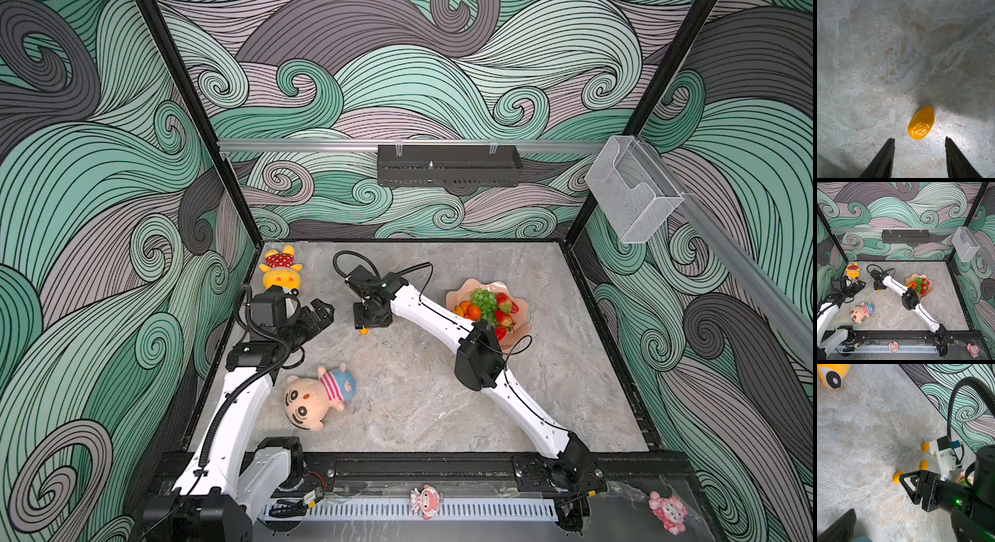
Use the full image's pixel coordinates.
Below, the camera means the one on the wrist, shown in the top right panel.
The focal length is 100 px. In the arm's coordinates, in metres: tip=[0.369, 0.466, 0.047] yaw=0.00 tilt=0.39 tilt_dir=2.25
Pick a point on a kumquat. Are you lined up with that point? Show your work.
Kumquat: pixel (921, 123)
Where the gripper would land: (921, 132)
Error right in the image ≈ -0.001 m
Error up in the image ≈ 0.010 m
Image right, in the arm's axes = (cos(yaw), sin(yaw)) = (cos(0.00), sin(0.00)) = (1.000, 0.000)
Image up, in the arm's axes = (-sin(yaw), cos(yaw)) = (0.000, 1.000)
Move = error right * image right + error up * image up = -0.001 * (1.000, 0.000) + 0.010 * (0.000, 1.000) = (-0.001, 0.010) m
Target = tip + move = (0.369, 0.466) + (-0.001, 0.010) = (0.368, 0.476) m
Length of the move = sqrt((-0.001)^2 + 0.010^2) = 0.010 m
Lined up (within 0.02 m)? 0.010 < 0.02, so yes
